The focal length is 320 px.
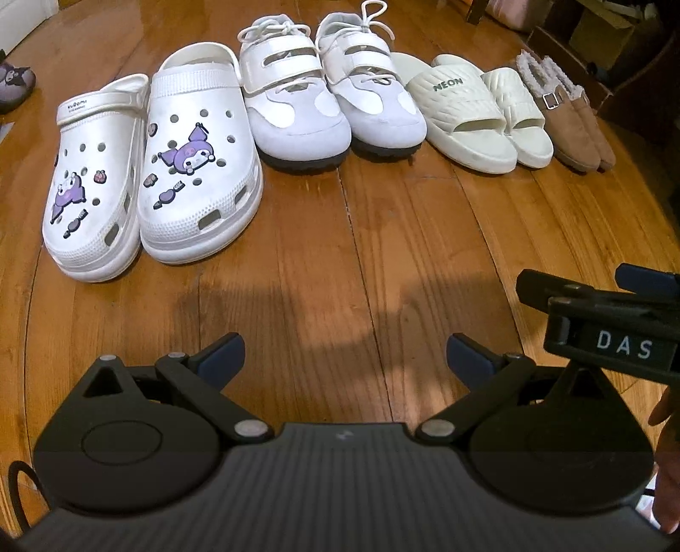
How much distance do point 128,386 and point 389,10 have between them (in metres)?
0.907

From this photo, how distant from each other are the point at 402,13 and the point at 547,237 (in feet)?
2.296

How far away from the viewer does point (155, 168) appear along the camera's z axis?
0.674ft

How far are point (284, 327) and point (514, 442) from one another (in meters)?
0.210

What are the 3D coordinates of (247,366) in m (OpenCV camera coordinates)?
(-0.078, 0.080, 0.221)

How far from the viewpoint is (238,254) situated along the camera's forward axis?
0.262 meters

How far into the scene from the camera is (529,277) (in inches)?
5.87

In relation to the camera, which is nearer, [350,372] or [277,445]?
[277,445]

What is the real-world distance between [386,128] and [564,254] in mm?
266

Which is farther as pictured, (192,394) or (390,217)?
(390,217)

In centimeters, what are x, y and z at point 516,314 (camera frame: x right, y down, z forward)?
(16.6, 5.2, 27.8)

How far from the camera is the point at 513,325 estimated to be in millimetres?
272

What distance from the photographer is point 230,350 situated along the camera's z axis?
0.122m

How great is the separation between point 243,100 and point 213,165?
0.128 m

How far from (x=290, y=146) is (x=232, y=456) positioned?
276mm

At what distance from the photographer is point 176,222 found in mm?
196

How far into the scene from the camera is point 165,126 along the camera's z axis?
209 millimetres

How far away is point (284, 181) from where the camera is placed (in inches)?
12.00

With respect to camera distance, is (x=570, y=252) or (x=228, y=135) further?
(x=570, y=252)

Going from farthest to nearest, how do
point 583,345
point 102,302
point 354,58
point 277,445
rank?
point 354,58
point 102,302
point 583,345
point 277,445

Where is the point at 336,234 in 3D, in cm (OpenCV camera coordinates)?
(-1.2, -2.5, 28.6)

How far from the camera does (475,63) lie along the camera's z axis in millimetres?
533

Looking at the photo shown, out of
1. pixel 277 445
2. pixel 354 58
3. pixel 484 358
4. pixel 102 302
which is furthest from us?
pixel 354 58
